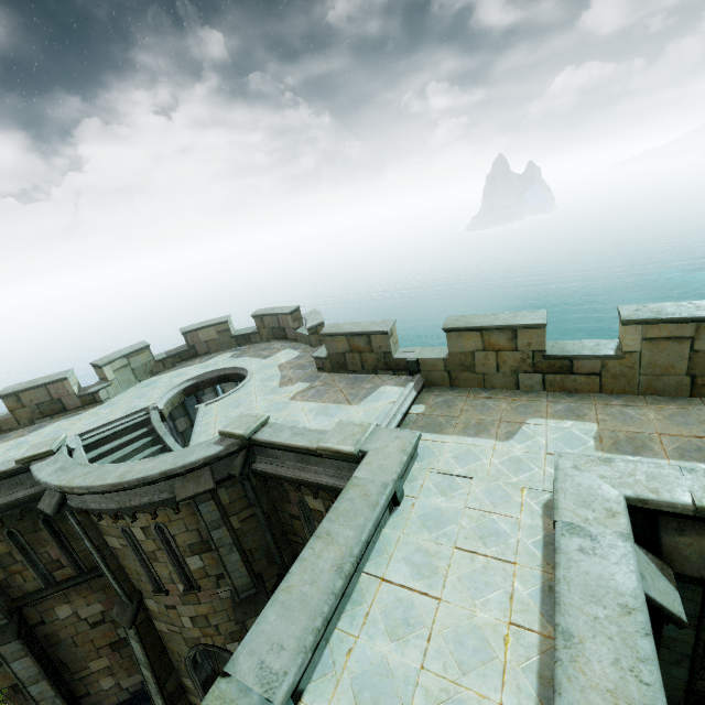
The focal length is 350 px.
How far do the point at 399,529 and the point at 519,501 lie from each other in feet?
6.75

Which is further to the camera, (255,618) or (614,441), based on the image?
(255,618)

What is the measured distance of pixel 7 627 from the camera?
36.3ft

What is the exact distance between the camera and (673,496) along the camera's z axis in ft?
15.6

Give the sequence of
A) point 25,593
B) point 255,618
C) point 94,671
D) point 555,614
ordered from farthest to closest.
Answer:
point 94,671 → point 25,593 → point 255,618 → point 555,614

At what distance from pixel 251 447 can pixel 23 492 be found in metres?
7.36

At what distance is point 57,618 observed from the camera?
11875mm

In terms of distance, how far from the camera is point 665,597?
4.19 metres

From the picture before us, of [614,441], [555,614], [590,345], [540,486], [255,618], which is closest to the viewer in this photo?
[555,614]

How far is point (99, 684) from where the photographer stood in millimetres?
12727

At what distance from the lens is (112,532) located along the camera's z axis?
9641 millimetres

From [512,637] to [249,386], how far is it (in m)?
10.0

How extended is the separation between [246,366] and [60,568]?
29.0 ft

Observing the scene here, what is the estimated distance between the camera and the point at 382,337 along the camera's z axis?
10.2 m

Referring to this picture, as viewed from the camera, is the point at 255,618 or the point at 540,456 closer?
the point at 540,456

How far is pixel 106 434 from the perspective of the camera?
11.5 meters

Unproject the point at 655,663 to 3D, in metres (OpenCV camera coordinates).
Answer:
(2.80, 2.87, 3.25)

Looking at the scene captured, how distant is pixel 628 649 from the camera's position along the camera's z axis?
11.1ft

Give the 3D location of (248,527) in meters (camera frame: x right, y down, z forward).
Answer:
(-2.90, 4.86, 9.81)

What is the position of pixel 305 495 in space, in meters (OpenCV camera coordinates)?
(-1.21, 3.69, 9.11)

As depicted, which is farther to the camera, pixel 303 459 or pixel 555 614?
pixel 303 459

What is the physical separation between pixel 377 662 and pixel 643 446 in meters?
5.84

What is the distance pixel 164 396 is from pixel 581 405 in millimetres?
13339
